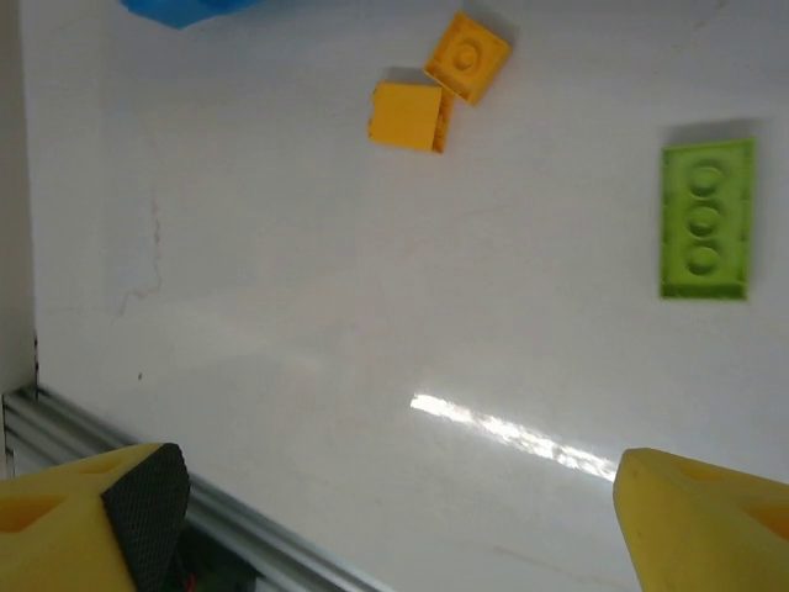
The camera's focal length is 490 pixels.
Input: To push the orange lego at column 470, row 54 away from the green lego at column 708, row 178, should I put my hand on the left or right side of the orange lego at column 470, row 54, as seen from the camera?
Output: right
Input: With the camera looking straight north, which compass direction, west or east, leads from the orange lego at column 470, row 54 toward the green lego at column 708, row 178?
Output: east
